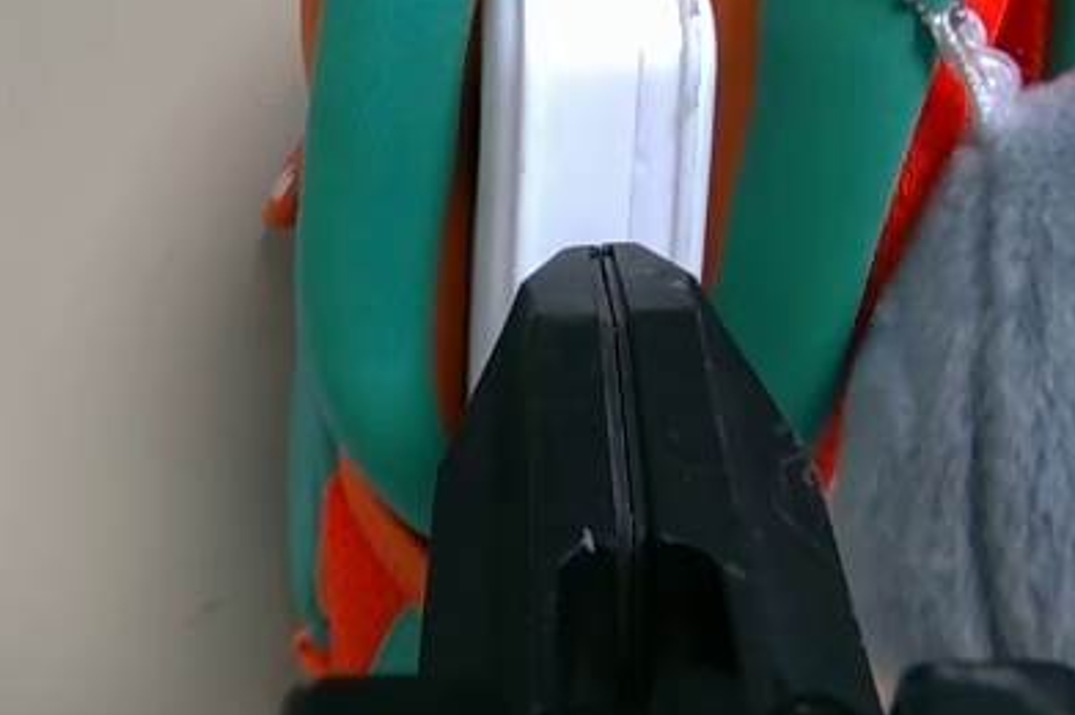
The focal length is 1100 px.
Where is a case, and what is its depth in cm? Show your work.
Location: (592, 144)
Edges: (479, 160), (709, 169)
Size in pixels = √((709 - 479)² + (169 - 160)²) = 230 px
Actual size ≈ 3.1 cm
Distance = focal length × actual size / size in pixels = 1100 × 3.1 / 230 = 14.8 cm
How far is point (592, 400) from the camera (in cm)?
9.3
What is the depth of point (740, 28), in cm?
14.9
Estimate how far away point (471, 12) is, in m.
0.15
